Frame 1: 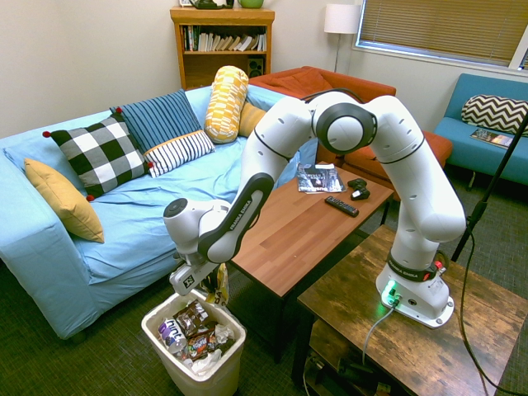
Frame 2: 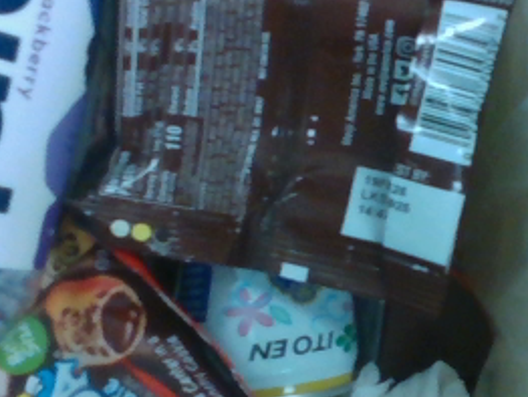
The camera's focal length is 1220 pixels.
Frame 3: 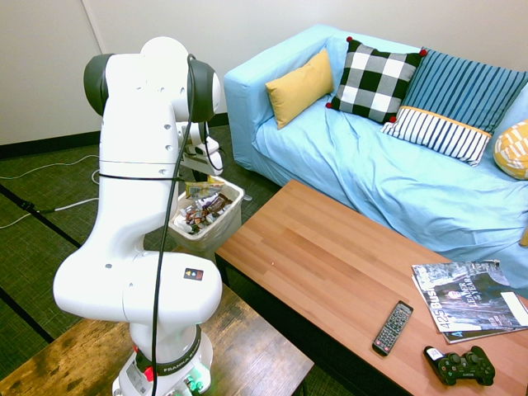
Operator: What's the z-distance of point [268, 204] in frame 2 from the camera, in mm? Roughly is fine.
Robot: 303
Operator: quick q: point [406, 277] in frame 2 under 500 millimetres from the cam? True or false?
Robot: true
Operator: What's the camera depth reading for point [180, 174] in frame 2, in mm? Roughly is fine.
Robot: 304
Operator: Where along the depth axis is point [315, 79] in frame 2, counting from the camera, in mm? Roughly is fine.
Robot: 297
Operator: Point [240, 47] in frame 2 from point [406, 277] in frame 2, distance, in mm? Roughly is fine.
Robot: 69
